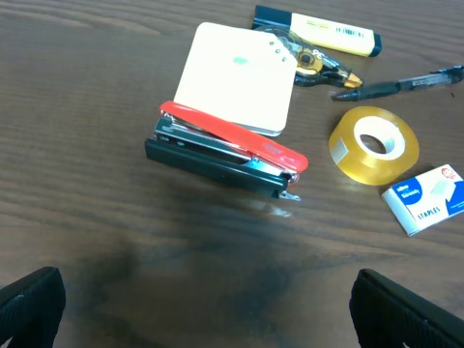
the stapler at pixel (199,144) real-world length: 9 centimeters
width of the tape roll: 5 centimeters
the stapler at pixel (199,144)_width: 4 centimeters
depth of the tape roll: 20 centimeters
